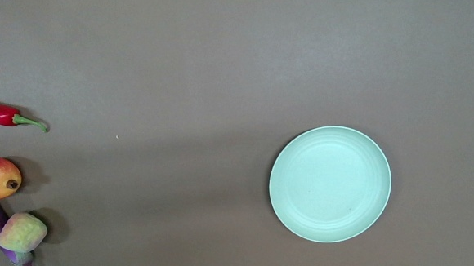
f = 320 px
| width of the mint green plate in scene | 0.225 m |
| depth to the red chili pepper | 0.557 m |
